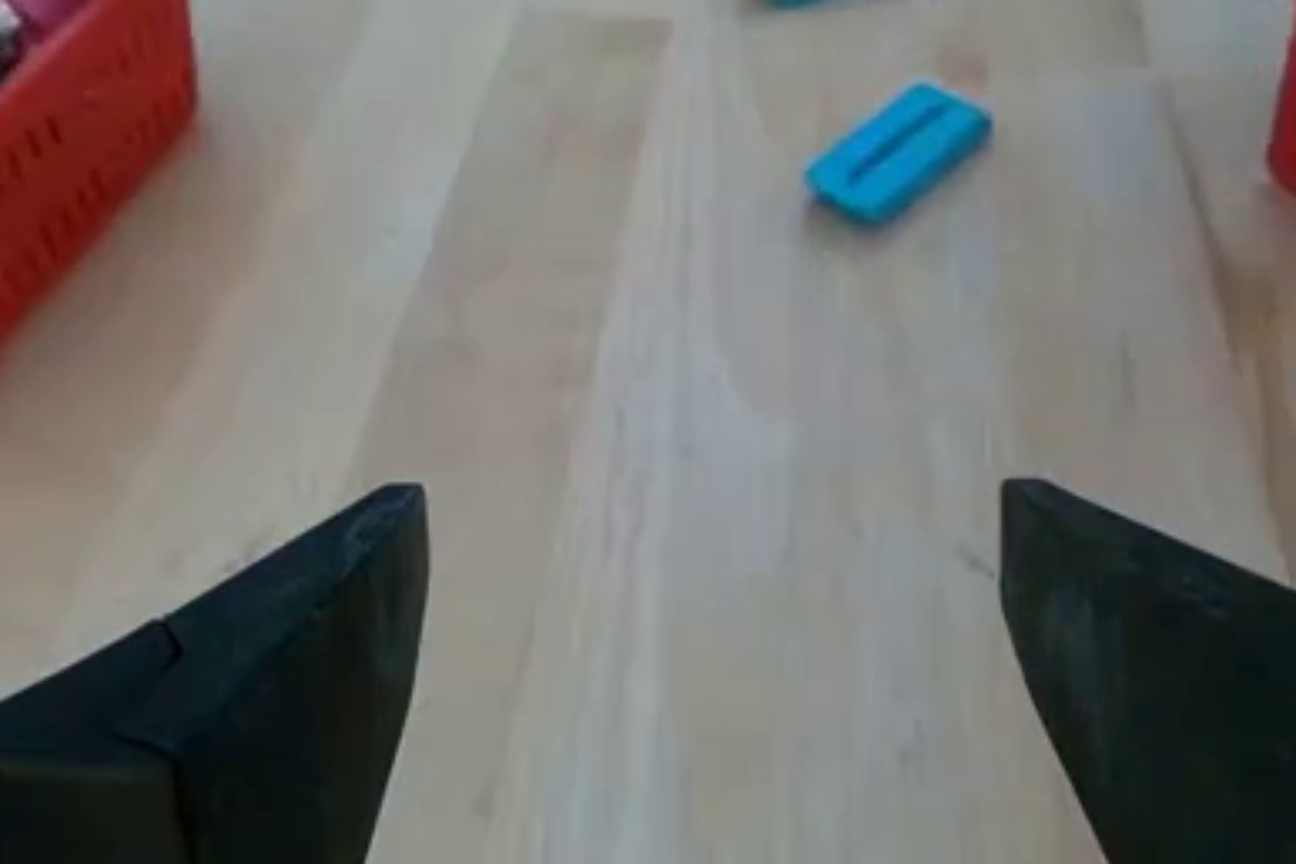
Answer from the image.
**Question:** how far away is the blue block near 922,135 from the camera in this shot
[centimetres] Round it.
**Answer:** The depth is 27 centimetres.

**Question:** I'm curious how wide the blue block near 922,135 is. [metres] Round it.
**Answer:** I'd say 0.02 metres.

